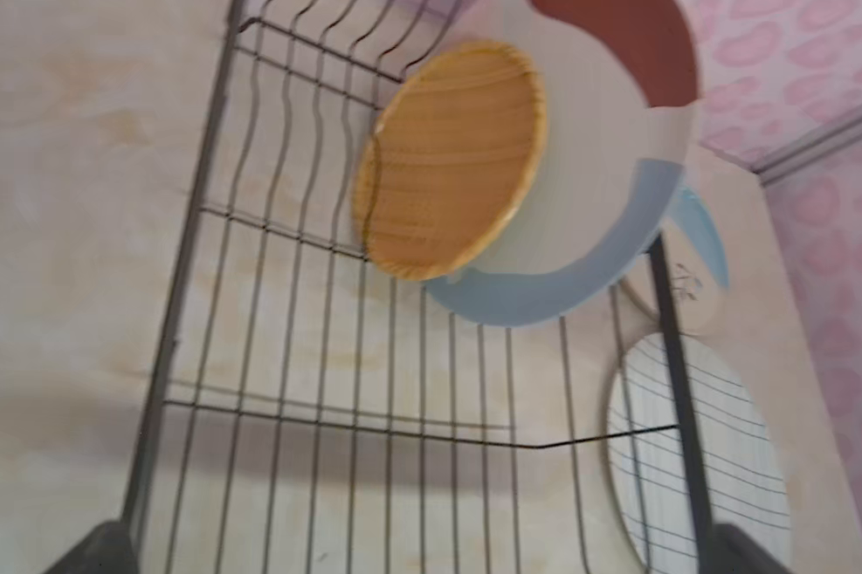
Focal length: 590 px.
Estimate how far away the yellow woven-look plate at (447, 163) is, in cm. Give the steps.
True size ≈ 18.1 cm
Opposite edges: (386, 272), (514, 48)
Size in pixels = √((514 − 386)² + (272 − 48)²) = 258 px
Distance = focal length × true size / size in pixels = 590 × 18.1 / 258 = 41.4 cm
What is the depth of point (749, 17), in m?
0.673
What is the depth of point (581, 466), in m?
0.499
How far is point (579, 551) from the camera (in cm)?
46.5
